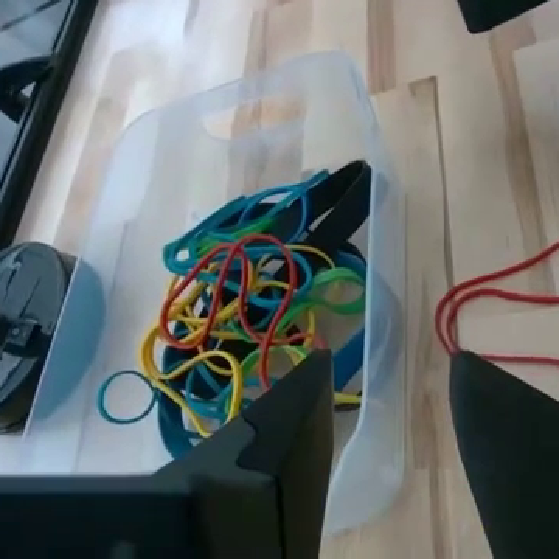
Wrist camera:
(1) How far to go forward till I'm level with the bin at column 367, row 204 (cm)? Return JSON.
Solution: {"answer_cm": 14.4}
